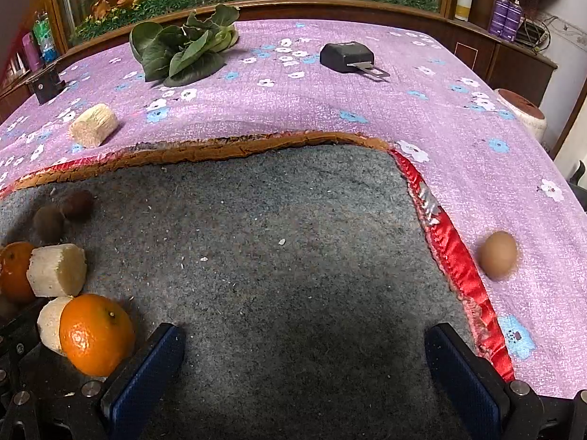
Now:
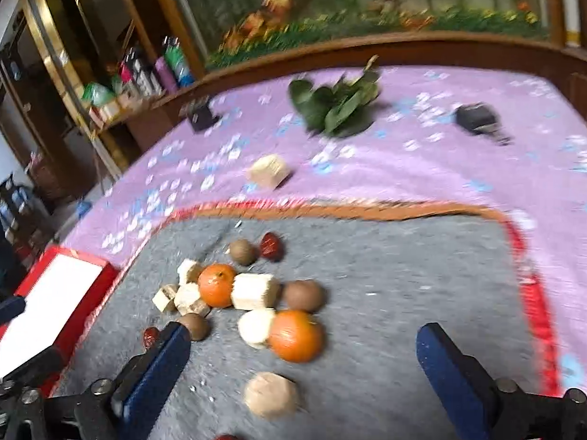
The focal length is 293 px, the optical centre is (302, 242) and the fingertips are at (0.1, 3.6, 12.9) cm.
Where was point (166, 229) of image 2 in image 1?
out of view
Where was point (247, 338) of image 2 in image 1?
[46, 343]
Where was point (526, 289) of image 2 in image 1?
[431, 231]
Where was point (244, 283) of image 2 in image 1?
[39, 262]
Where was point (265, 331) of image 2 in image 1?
[57, 329]
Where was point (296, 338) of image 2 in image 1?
[91, 337]
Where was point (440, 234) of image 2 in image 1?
[302, 170]
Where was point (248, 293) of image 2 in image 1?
[42, 276]
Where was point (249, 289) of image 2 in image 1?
[43, 270]
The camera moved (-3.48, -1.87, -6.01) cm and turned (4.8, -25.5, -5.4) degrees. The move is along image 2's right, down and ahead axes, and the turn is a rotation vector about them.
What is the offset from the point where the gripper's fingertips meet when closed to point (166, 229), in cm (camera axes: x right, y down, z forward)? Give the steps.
In image 1: out of view, so can't triangulate
Depth by eye ≈ 32.6 cm
Right of the camera ≈ -16.5 cm
Down from the camera ≈ -1.6 cm
From the fingertips = (right, down, depth) - fingertips = (-16.5, -1.6, 32.6) - (0.1, 3.6, 12.9) = (-16.6, -5.2, 19.7) cm
Would closing now pinch that exact spot? no
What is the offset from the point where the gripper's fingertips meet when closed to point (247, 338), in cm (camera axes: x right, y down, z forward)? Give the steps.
In image 1: (46, 343)
Lens distortion: too large to triangulate
Depth by eye ≈ 19.0 cm
Right of the camera ≈ -3.8 cm
Down from the camera ≈ 6.6 cm
From the fingertips = (right, down, depth) - fingertips = (-3.8, 6.6, 19.0) - (0.1, 3.6, 12.9) = (-3.9, 3.0, 6.1) cm
Would closing now pinch that exact spot? no
